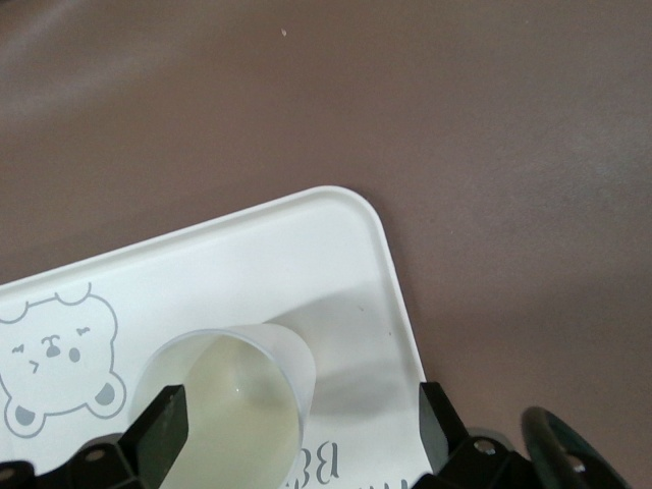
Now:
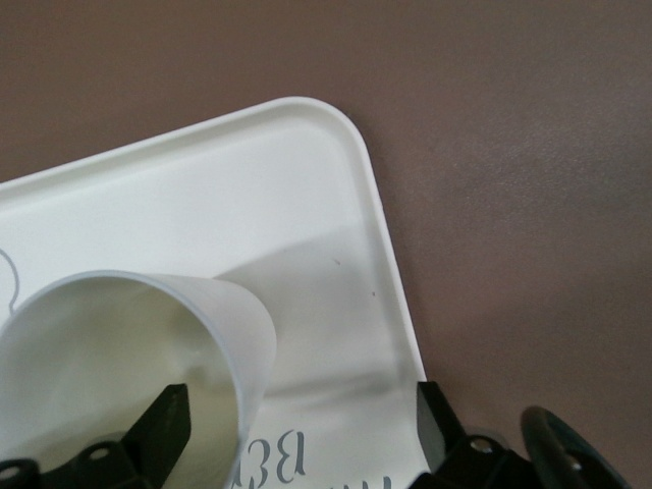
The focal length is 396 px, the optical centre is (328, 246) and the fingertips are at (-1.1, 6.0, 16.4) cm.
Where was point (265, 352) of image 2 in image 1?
[308, 381]
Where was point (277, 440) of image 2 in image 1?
[316, 449]
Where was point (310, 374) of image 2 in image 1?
[341, 396]
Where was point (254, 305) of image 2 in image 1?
[299, 343]
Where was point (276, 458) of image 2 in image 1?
[316, 464]
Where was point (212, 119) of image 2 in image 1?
[264, 203]
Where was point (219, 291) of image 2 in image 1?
[273, 334]
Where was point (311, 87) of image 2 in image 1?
[337, 175]
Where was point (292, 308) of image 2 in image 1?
[327, 344]
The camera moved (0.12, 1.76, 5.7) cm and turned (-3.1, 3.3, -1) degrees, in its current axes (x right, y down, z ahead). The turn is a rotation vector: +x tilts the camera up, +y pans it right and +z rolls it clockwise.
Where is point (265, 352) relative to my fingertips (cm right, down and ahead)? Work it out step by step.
In image 1: (308, 381)
Lens distortion: small
Without the rotation = (308, 381) rotated by (3.1, -3.3, 1) degrees = (283, 358)
Disparity in x = 283 - 265 = 18 px
Pixels from centre = 283 - 328 = -45 px
Depth = (focal length · move right - pixels from centre · move ahead) / disparity = (396 · 0.12 - (-45) · 5.7) / 18 = (47.52 - (-256.5)) / 18 = 304.02 / 18 = 16.9 cm
Right of the camera = (x - centre x) · depth / focal length = (265 - 328) · 16.9 / 396 = -2.7 cm
Down from the camera = (y - centre y) · depth / focal length = (352 - 246) · 16.9 / 396 = 4.5 cm
From the fingertips = (right, down, depth) - fingertips = (-2.7, 4.5, 16.9) - (-1.1, 6.0, 16.4) = (-1.6, -1.5, 0.5) cm
Between the fingers? maybe
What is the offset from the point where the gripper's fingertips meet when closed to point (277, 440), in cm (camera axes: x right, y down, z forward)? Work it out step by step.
In image 1: (316, 449)
Lens distortion: small
Without the rotation = (316, 449) rotated by (3.1, -3.3, 1) degrees = (290, 423)
Disparity in y = 423 - 440 = -17 px
Pixels from centre = 423 - 246 = 177 px
Depth = (focal length · move down - pixels from centre · move ahead) / disparity = (396 · 1.76 - 177 · 5.7) / (-17) = (696.96 - 1008.9) / (-17) = -311.94 / (-17) = 18.3 cm
Right of the camera = (x - centre x) · depth / focal length = (277 - 328) · 18.3 / 396 = -2.4 cm
Down from the camera = (y - centre y) · depth / focal length = (440 - 246) · 18.3 / 396 = 9.0 cm
From the fingertips = (right, down, depth) - fingertips = (-2.4, 9.0, 18.3) - (-1.1, 6.0, 16.4) = (-1.3, 3.0, 1.9) cm
Between the fingers? no
